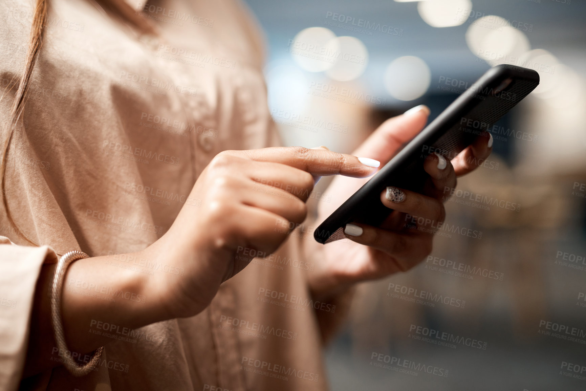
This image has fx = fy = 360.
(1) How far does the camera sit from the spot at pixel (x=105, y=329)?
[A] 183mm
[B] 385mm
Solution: [A] 183mm
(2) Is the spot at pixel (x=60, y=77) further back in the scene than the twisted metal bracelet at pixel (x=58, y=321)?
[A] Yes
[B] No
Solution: [A] Yes
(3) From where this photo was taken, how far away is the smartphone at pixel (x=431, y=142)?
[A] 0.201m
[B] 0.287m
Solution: [A] 0.201m
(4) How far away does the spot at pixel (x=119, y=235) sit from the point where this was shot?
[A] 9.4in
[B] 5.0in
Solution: [A] 9.4in
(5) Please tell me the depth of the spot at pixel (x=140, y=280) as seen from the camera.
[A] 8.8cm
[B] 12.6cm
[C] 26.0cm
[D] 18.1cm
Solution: [D] 18.1cm
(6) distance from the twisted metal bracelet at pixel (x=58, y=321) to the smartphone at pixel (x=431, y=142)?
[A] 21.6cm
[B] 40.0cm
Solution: [A] 21.6cm
